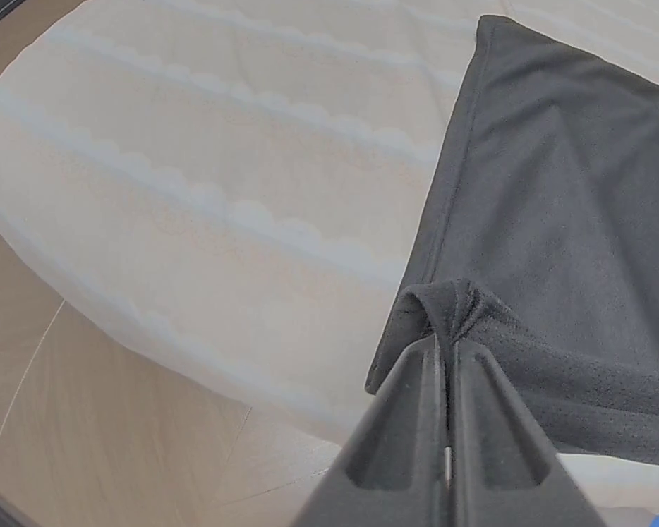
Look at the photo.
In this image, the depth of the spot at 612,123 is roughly 0.206 metres.
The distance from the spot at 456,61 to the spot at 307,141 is 0.136 metres.
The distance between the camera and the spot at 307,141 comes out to 0.219 metres.
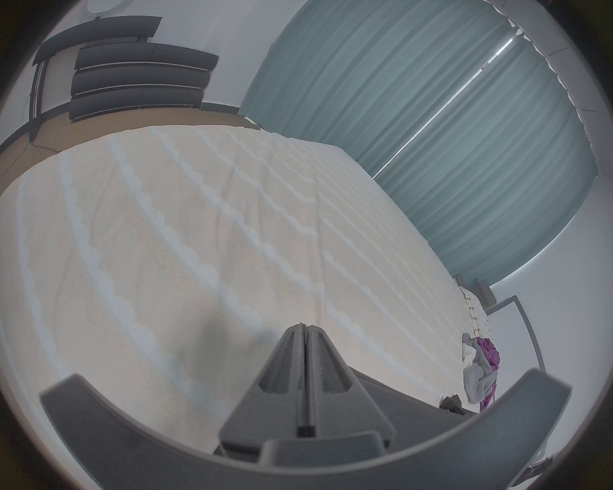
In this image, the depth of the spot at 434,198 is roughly 1.126 metres.
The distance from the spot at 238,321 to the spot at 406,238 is 0.717 metres.
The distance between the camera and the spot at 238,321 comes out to 0.132 metres.
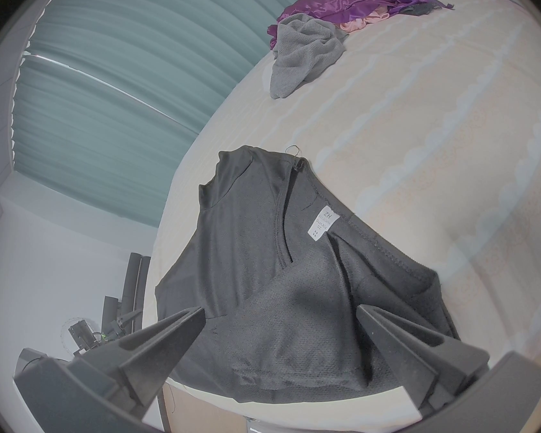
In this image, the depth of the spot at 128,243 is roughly 1.964 metres.
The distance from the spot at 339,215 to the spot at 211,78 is 1.582 metres.
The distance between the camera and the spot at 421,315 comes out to 0.068 metres.
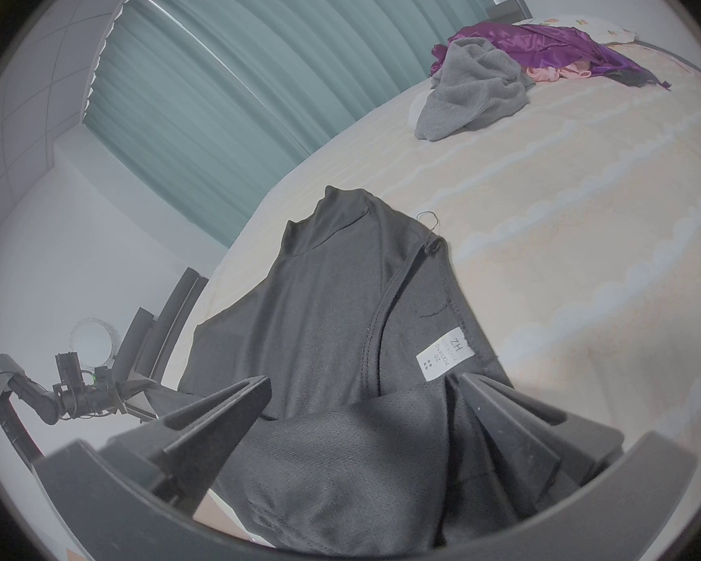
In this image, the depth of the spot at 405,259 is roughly 0.165 metres.
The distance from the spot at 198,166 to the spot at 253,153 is 0.647 metres.
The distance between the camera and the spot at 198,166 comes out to 1.540 metres.
